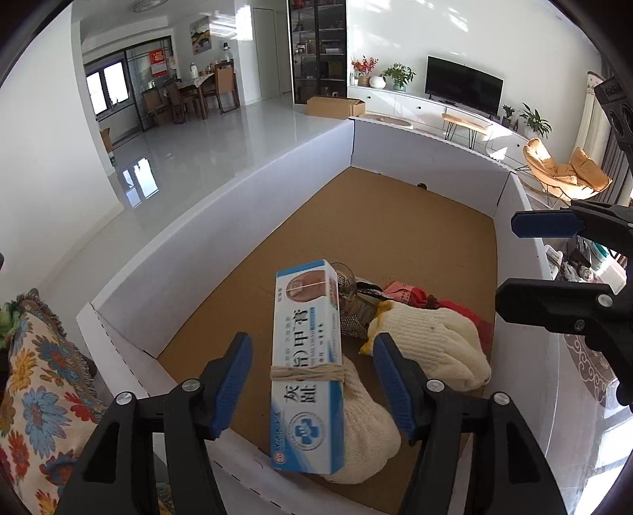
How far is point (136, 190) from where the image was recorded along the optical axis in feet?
5.532

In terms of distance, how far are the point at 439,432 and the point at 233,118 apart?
369.6cm

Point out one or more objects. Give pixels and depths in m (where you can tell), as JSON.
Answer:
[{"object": "floral cushion", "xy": [40, 376]}, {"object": "white cardboard container", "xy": [237, 222], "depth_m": 0.271}, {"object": "blue-and-white medicine box", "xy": [307, 317]}]

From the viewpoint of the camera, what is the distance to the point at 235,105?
3.342m

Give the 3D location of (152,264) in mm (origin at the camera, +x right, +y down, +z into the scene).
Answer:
(-143, -9, 188)

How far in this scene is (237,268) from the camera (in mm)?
293

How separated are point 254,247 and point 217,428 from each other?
0.269m

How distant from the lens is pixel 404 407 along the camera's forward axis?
0.068 meters

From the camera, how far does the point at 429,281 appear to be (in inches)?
10.40

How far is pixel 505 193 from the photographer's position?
285mm

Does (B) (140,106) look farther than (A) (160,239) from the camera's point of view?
Yes

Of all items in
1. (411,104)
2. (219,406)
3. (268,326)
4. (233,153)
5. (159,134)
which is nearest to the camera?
(219,406)

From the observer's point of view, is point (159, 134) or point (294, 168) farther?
point (159, 134)

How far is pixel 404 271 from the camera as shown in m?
0.277

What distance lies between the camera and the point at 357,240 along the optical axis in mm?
315

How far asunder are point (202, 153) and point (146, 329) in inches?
93.38

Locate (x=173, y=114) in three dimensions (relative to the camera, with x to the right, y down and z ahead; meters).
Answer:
(-2.514, -2.944, 3.260)

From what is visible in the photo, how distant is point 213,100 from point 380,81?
2.864 metres
